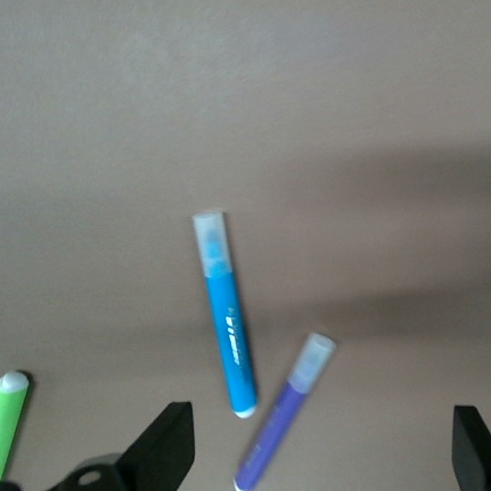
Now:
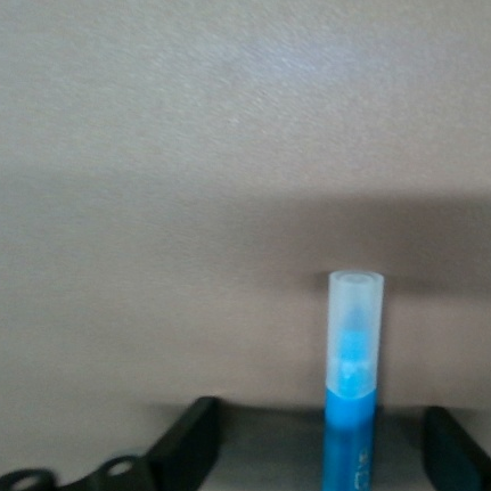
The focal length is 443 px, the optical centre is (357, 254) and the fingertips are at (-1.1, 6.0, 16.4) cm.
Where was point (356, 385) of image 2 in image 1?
[218, 270]
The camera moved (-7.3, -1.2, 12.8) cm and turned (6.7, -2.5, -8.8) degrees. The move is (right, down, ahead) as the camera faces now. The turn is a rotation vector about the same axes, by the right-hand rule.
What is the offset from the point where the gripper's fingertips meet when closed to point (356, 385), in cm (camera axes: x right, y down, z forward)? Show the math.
Same point in image 1: (218, 270)
Lens distortion: small
With the camera's turn undone = (218, 270) rotated by (-6.7, 2.5, 8.8) degrees = (233, 302)
Shift in x = 233 − 356 = -123 px
Pixels from centre = 233 − 357 = -124 px
Depth = (focal length × move right − pixels from centre × move ahead) ÷ shift = (443 × (-7.3) − (-124) × 12.8) ÷ (-123) = (-3233.9 − (-1587.2)) ÷ (-123) = -1646.7 ÷ (-123) = 13.4 cm
Right of the camera = (x − centre x) × depth ÷ focal length = (356 − 357) × 13.4 ÷ 443 = 0.0 cm
Down from the camera = (y − centre y) × depth ÷ focal length = (385 − 254) × 13.4 ÷ 443 = 4.0 cm
From the fingertips = (right, down, depth) − fingertips = (0.0, 4.0, 13.4) − (-1.1, 6.0, 16.4) = (1.1, -2.0, -3.0) cm
Between the fingers? no
